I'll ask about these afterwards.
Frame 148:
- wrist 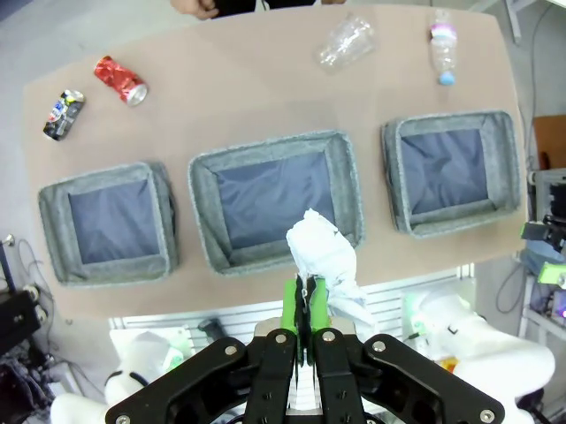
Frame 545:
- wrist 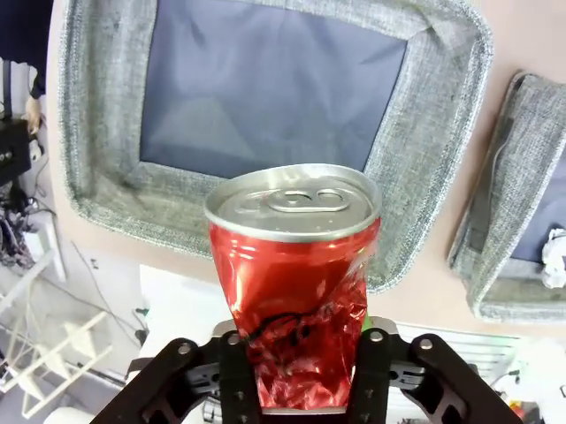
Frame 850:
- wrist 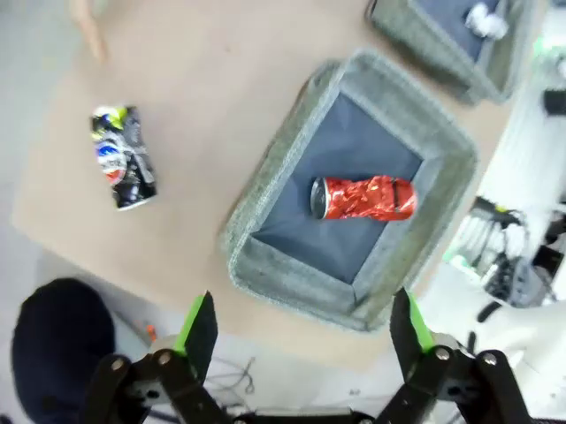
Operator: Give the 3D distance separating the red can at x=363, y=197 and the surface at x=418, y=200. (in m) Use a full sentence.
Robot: As the crow flies, the red can at x=363, y=197 to the surface at x=418, y=200 is 0.110 meters.
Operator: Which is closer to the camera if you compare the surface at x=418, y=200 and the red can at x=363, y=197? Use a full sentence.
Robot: Out of the surface at x=418, y=200 and the red can at x=363, y=197, closest to the camera is the red can at x=363, y=197.
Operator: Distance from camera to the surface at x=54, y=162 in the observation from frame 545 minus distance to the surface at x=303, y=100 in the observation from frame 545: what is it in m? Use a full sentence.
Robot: Behind the surface at x=303, y=100 in the observation from frame 545, at a greater camera distance, sits the surface at x=54, y=162 in the observation from frame 545, by 0.055 meters.
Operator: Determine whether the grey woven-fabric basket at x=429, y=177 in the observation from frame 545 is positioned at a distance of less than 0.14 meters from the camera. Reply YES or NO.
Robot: NO.
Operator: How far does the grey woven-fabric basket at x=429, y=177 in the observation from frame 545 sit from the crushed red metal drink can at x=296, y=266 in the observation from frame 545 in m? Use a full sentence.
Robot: The crushed red metal drink can at x=296, y=266 in the observation from frame 545 and the grey woven-fabric basket at x=429, y=177 in the observation from frame 545 are 0.159 meters apart.
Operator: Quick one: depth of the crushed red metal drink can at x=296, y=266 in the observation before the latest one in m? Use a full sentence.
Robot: The depth at the crushed red metal drink can at x=296, y=266 in the observation before the latest one is 0.092 meters.
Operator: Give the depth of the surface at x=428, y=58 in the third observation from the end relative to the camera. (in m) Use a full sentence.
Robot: The depth of the surface at x=428, y=58 in the third observation from the end is 0.581 meters.
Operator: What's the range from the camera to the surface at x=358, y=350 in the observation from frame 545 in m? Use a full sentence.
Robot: The range from the camera to the surface at x=358, y=350 in the observation from frame 545 is 0.096 meters.
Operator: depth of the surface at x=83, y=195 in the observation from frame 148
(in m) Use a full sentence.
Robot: The distance from the camera to the surface at x=83, y=195 in the observation from frame 148 is 0.601 meters.
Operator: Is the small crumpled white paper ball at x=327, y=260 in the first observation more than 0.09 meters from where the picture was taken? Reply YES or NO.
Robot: YES.
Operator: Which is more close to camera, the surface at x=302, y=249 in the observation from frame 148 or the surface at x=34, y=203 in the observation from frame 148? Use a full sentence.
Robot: Between the surface at x=302, y=249 in the observation from frame 148 and the surface at x=34, y=203 in the observation from frame 148, the lens is nearest to the surface at x=302, y=249 in the observation from frame 148.
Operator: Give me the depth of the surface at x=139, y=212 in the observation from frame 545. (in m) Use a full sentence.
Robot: The camera sees the surface at x=139, y=212 in the observation from frame 545 at a depth of 0.269 meters.
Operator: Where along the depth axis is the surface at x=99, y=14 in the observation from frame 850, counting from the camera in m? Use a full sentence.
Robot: The camera sees the surface at x=99, y=14 in the observation from frame 850 at a depth of 0.282 meters.
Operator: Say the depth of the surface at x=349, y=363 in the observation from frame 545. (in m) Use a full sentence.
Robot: The estimated depth of the surface at x=349, y=363 in the observation from frame 545 from the camera is 0.094 meters.
